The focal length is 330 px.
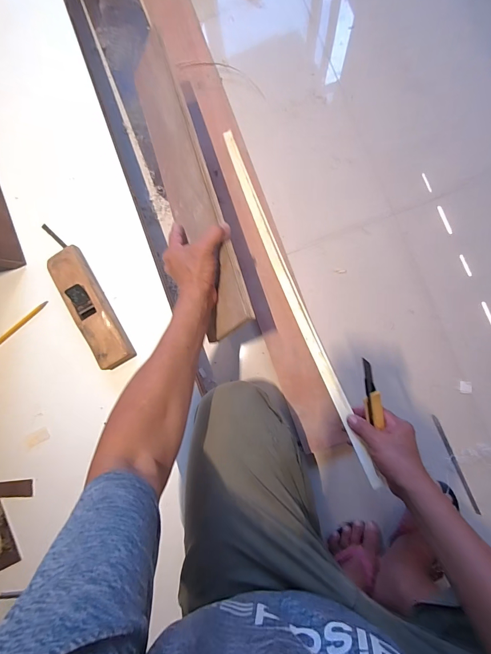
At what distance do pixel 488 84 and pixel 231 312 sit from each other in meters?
0.782

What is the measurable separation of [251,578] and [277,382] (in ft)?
1.105

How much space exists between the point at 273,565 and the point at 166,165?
0.657m

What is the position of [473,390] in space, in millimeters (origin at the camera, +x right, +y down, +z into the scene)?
(454, 126, 661)

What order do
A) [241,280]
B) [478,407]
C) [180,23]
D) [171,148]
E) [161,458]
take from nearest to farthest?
[161,458], [241,280], [171,148], [478,407], [180,23]

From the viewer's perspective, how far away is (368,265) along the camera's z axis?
705mm

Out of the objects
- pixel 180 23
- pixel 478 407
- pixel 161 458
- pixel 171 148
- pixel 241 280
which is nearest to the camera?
pixel 161 458

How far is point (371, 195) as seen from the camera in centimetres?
72.5

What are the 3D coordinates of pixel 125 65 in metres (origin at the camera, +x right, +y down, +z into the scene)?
(-0.293, -0.641, 0.812)

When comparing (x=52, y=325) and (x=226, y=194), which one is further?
(x=226, y=194)

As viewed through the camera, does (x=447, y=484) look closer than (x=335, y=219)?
Yes

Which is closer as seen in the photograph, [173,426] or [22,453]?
[173,426]

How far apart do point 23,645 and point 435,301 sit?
74.5 cm

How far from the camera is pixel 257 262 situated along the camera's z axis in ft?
2.307

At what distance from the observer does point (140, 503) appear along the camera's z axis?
0.294 meters

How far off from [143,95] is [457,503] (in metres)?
0.997

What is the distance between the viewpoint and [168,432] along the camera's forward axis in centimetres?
38.4

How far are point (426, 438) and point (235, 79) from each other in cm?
89.2

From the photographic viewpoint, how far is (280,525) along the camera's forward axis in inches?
17.07

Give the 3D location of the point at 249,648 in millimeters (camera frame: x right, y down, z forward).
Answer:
(3, 254, 262)

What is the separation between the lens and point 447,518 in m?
0.390

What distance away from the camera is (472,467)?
640mm

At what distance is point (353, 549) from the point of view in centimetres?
60.2
